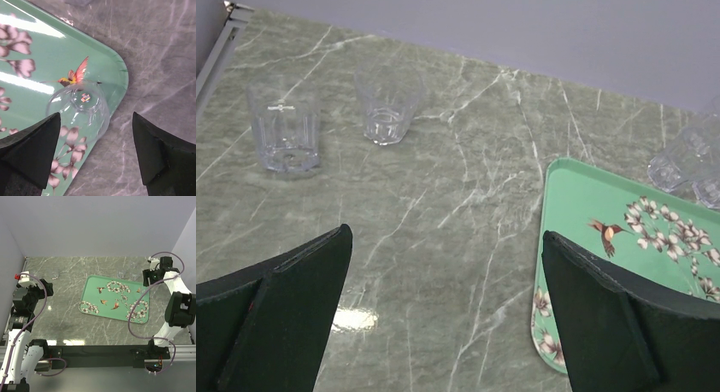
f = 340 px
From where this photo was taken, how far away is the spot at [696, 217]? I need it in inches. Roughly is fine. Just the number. 22
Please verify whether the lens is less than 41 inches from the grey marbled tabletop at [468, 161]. Yep.
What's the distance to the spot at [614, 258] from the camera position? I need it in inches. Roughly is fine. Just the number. 19
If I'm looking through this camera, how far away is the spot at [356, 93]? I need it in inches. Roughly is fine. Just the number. 18
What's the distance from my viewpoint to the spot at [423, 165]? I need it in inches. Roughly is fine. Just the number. 19
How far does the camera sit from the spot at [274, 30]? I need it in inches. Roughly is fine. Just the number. 20
